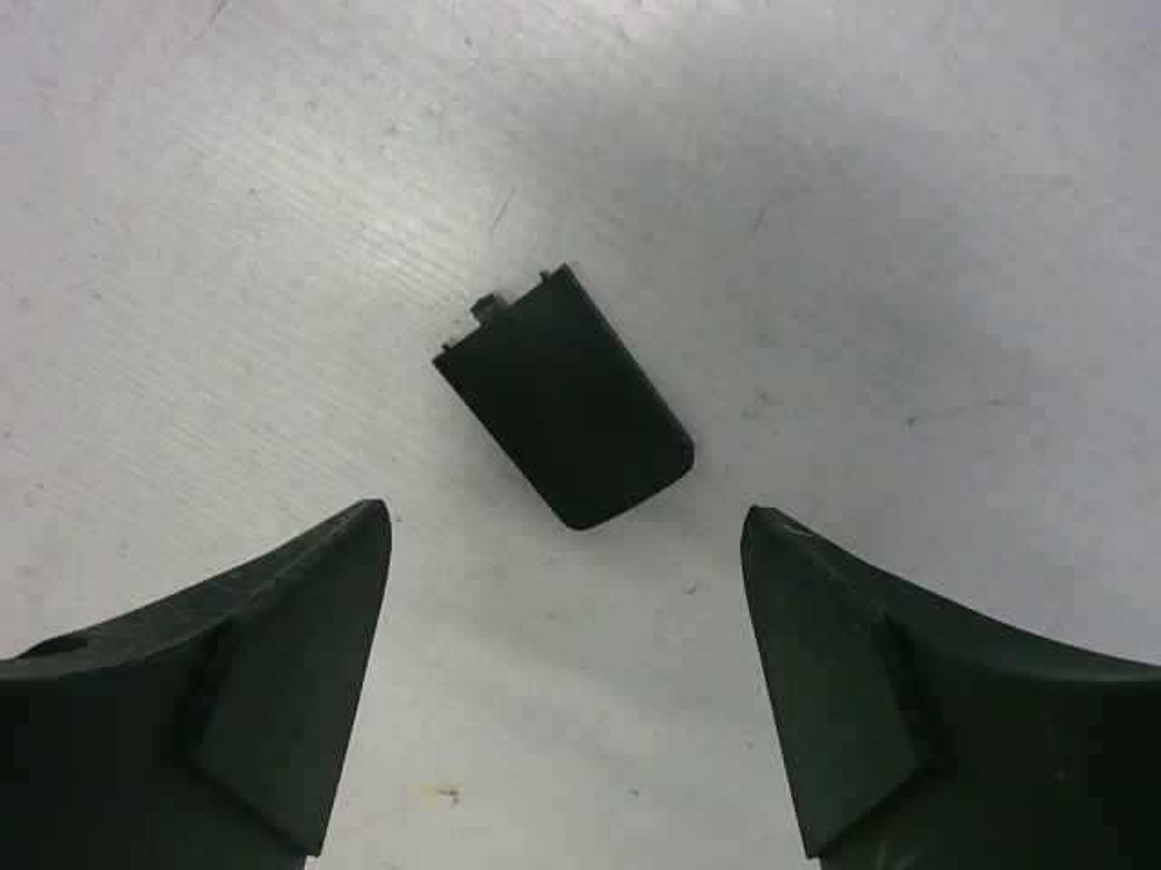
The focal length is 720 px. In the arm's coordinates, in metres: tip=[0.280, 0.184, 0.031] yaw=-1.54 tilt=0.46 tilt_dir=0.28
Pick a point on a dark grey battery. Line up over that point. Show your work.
Dark grey battery: pixel (546, 372)
Spot straight below the gripper: (576, 467)
Offset right in the image ≈ -0.007 m
Offset up in the image ≈ 0.024 m
Image right, in the arm's axes = (cos(yaw), sin(yaw)) = (cos(-1.54), sin(-1.54)) = (0.031, -1.000)
Image up, in the arm's axes = (-sin(yaw), cos(yaw)) = (1.000, 0.031)
Move = offset right · image right + offset up · image up = -0.007 · (0.031, -1.000) + 0.024 · (1.000, 0.031) = (0.024, 0.008) m
Goal = tip + move = (0.280, 0.184) + (0.024, 0.008) = (0.304, 0.192) m
Distance to move = √(0.024² + 0.008²) = 0.025 m
Already lined up (within 0.02 m)? 0.025 ≥ 0.02, so no
